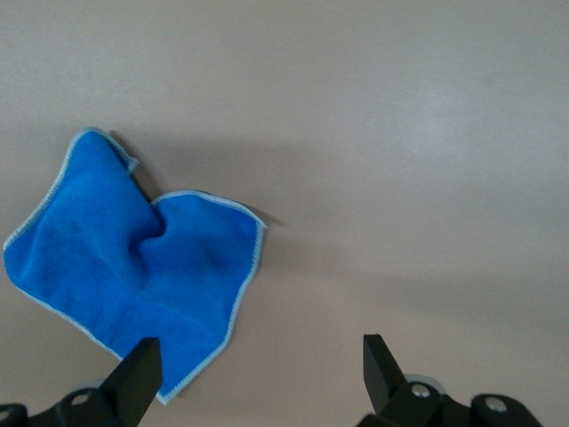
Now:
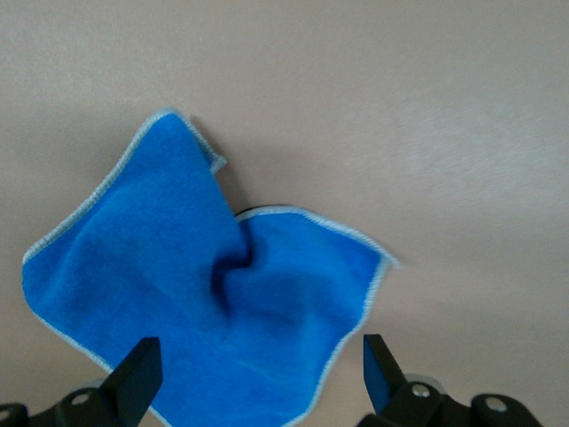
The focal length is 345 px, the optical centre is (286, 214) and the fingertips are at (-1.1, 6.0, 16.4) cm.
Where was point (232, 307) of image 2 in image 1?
[148, 266]
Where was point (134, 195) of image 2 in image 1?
[72, 192]
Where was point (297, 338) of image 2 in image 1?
[204, 286]
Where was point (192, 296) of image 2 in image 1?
[117, 260]
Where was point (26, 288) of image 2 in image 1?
[8, 269]
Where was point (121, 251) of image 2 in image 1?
[71, 234]
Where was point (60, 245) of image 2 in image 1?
[28, 234]
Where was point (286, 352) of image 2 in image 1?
[198, 298]
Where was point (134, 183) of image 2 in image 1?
[72, 184]
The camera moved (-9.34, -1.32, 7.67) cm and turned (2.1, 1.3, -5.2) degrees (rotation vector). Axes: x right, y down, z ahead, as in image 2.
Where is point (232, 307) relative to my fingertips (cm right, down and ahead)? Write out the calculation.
Match in image 1: (148, 266)
Lens distortion: small
With the camera's turn undone = (148, 266) rotated by (-2.1, -1.3, 5.2) degrees = (133, 266)
Shift in x = 133 - 232 = -99 px
Pixels from centre = 133 - 286 = -153 px
Depth = (focal length * move right - pixels from centre * move ahead) / shift = (345 * (-9.34) - (-153) * 7.67) / (-99) = (-3222.3 - (-1173.51)) / (-99) = -2048.79 / (-99) = 20.7 cm
Right of the camera = (x - centre x) * depth / focal length = (232 - 286) * 20.7 / 345 = -3.2 cm
Down from the camera = (y - centre y) * depth / focal length = (307 - 214) * 20.7 / 345 = 5.6 cm
Offset = (right, down, depth) - fingertips = (-3.2, 5.6, 20.7) - (-1.1, 6.0, 16.4) = (-2.1, -0.4, 4.3) cm
If I closed now, would that point be between the fingertips? no
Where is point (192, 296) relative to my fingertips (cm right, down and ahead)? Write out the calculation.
Match in image 1: (117, 260)
Lens distortion: small
With the camera's turn undone = (117, 260) rotated by (-2.1, -1.3, 5.2) degrees = (102, 257)
Shift in x = 102 - 192 = -90 px
Pixels from centre = 102 - 286 = -184 px
Depth = (focal length * move right - pixels from centre * move ahead) / shift = (345 * (-9.34) - (-184) * 7.67) / (-90) = (-3222.3 - (-1411.28)) / (-90) = -1811.02 / (-90) = 20.1 cm
Right of the camera = (x - centre x) * depth / focal length = (192 - 286) * 20.1 / 345 = -5.5 cm
Down from the camera = (y - centre y) * depth / focal length = (296 - 214) * 20.1 / 345 = 4.8 cm
Offset = (right, down, depth) - fingertips = (-5.5, 4.8, 20.1) - (-1.1, 6.0, 16.4) = (-4.4, -1.2, 3.7) cm
If I closed now, would that point be between the fingertips? no
